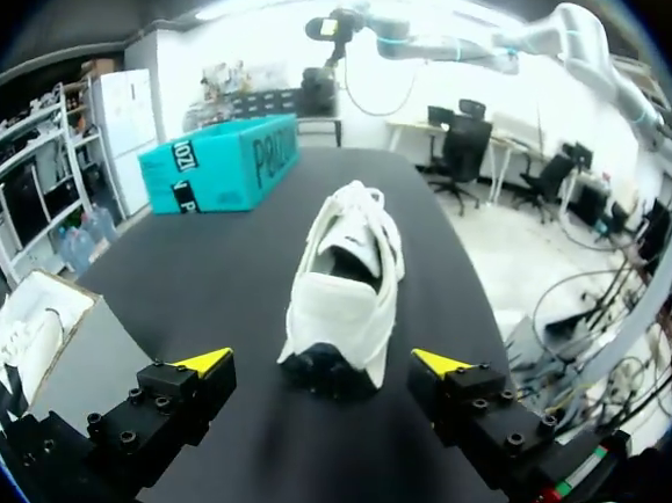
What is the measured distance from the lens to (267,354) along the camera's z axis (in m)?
0.212

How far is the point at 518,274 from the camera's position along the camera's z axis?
58.24 inches

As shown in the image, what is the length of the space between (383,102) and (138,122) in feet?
10.024

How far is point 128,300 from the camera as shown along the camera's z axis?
25.0 centimetres

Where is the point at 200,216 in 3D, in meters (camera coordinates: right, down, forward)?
(-0.282, -0.076, 0.453)

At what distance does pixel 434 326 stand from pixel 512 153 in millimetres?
3533

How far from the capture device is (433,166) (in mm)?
2303

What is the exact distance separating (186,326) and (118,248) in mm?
318

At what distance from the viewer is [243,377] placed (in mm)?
189

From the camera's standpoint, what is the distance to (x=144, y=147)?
2.196m

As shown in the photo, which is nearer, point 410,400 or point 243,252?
point 410,400

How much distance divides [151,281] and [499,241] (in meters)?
2.313

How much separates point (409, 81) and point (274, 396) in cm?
325.3

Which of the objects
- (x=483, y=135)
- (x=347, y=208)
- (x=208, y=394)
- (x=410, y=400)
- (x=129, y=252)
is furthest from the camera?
(x=483, y=135)

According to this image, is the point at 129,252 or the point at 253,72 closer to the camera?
the point at 129,252

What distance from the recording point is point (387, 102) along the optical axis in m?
2.559

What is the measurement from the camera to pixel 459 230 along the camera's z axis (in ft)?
6.391

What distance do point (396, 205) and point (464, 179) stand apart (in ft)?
6.595

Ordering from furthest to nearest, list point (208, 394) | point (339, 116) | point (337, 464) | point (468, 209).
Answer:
point (339, 116) → point (468, 209) → point (337, 464) → point (208, 394)

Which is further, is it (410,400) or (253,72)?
(253,72)

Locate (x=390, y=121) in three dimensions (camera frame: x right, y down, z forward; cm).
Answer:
(61.8, -145.7, 241.4)

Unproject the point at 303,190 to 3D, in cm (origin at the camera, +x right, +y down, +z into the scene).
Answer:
(-7.3, -13.9, 54.5)

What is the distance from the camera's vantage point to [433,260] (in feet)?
1.113
